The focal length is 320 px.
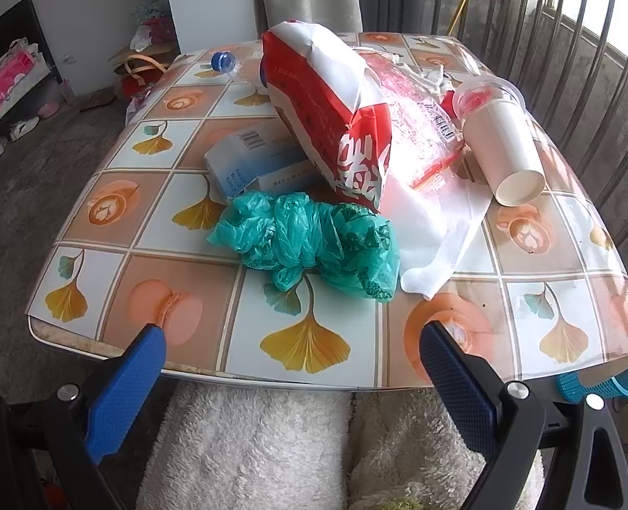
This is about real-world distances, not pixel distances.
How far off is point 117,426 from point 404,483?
19.5 centimetres

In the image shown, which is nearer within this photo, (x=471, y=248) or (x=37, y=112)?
(x=471, y=248)

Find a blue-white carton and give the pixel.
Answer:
[251, 158]

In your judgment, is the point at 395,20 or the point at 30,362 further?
the point at 395,20

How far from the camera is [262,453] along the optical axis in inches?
6.60

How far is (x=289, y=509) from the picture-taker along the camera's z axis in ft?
0.498

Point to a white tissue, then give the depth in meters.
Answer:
(437, 231), 0.197 meters

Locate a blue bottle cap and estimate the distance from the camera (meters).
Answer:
(224, 60), 0.370 meters

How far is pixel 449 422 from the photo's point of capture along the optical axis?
0.590ft

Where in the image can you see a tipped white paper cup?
[504, 143]

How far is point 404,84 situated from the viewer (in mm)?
261

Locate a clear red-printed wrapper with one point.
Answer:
(416,117)

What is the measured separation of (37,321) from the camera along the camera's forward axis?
18.4cm

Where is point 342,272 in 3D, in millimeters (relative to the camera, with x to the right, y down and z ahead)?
(18, 11, 195)

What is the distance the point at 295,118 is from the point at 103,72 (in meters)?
2.158

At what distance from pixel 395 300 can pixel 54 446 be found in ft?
0.637

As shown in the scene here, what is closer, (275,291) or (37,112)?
(275,291)

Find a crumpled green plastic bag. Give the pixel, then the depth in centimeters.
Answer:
(313,241), 18.7 centimeters

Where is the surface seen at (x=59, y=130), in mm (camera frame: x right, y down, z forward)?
(-1526, -739, 1365)

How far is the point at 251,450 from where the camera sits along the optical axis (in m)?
0.167

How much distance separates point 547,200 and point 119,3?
2.091 m

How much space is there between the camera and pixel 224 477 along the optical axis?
0.505 feet

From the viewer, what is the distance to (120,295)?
20.2cm
